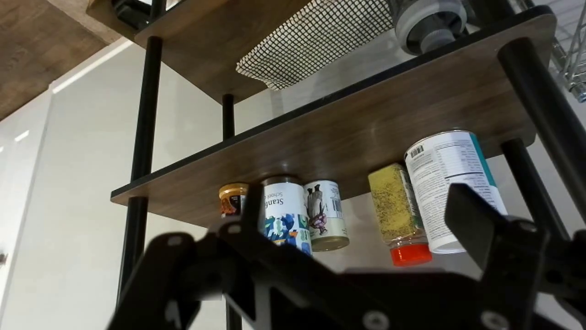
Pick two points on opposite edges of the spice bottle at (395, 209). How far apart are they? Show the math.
Physical span: about 14.9 cm
Edges: (383, 167), (412, 265)
Span in pixels = sqrt((412 - 383)^2 + (265 - 167)^2) = 102 px
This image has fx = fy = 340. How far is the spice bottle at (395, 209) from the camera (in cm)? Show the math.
Distance from the camera = focal length * physical span / span in pixels = 340 * 14.9 / 102 = 49.7 cm
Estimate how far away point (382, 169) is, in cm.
52.7
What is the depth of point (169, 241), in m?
0.105
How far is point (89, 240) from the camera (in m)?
1.142
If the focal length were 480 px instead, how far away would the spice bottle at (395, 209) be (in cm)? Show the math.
Distance from the camera = focal length * physical span / span in pixels = 480 * 14.9 / 102 = 70.1 cm
